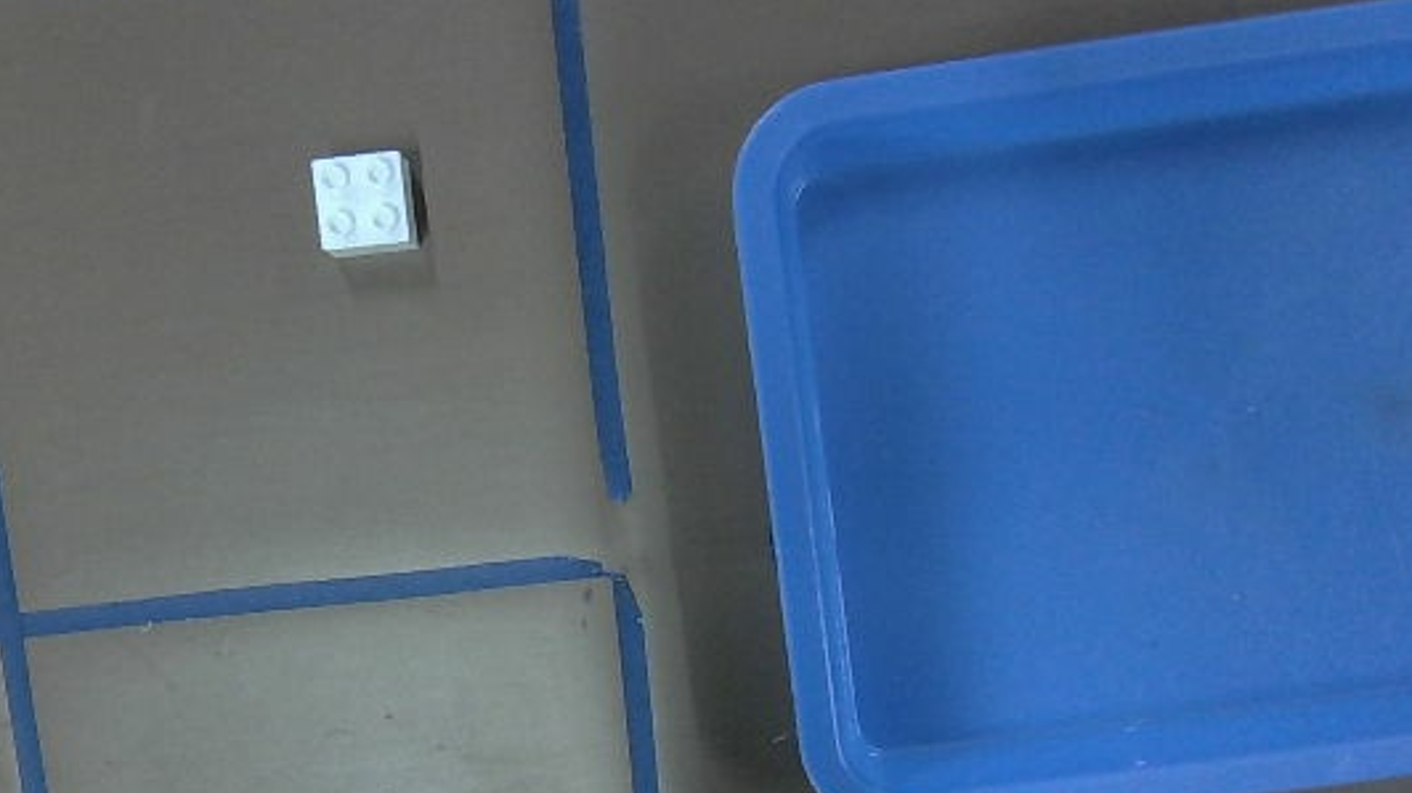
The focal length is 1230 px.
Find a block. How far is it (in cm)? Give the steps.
Location: (367, 202)
Opposite edges: (362, 151), (375, 257)
Size in pixels = sqrt((375 - 362)^2 + (257 - 151)^2) = 107 px
Actual size ≈ 3.7 cm
Depth = focal length * actual size / size in pixels = 1230 * 3.7 / 107 = 42.5 cm
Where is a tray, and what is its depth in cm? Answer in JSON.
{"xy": [1118, 436], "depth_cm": 45.5}
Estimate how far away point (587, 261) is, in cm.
45.8
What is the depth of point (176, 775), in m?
0.48
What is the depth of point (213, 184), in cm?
46.0
